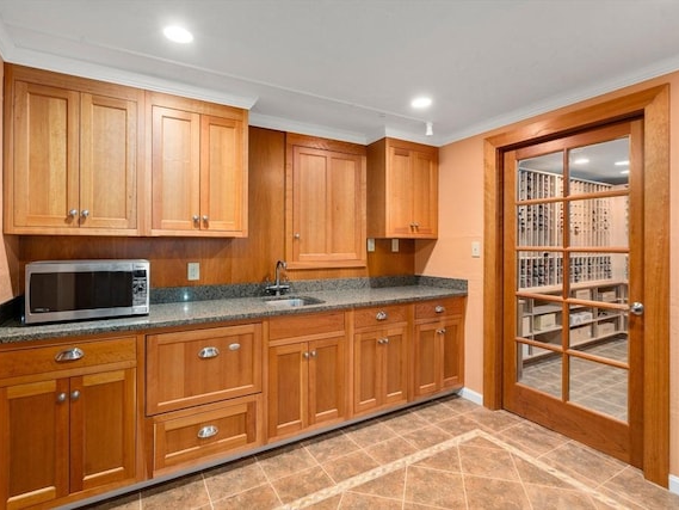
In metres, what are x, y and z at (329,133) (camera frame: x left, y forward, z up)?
(0.08, 3.09, 1.05)

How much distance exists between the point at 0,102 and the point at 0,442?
63.2 inches

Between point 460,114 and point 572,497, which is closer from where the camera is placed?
point 572,497

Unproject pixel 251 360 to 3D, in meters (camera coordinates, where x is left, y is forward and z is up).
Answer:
(0.54, 2.18, -0.64)

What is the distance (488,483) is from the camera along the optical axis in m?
2.00

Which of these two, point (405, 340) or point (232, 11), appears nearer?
point (232, 11)

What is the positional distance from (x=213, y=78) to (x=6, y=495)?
2315 millimetres

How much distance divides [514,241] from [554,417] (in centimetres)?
129

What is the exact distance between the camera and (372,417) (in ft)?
9.03

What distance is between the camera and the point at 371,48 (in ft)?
6.04

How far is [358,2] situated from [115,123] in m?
1.49

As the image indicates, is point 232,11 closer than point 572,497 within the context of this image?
Yes

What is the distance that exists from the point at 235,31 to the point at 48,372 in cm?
182

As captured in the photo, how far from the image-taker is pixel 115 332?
70.9 inches

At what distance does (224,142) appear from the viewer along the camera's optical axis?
2.35 meters

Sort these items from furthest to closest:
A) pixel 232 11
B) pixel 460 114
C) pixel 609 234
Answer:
pixel 460 114 > pixel 609 234 > pixel 232 11

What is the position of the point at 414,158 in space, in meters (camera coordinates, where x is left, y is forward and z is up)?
(-0.68, 3.23, 0.87)

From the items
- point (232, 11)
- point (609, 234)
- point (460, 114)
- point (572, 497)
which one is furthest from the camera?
point (460, 114)

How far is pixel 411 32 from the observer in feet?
5.60

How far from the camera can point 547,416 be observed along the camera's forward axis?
260 centimetres

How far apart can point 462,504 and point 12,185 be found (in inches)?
111

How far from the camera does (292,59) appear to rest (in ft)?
6.37

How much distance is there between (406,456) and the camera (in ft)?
7.40
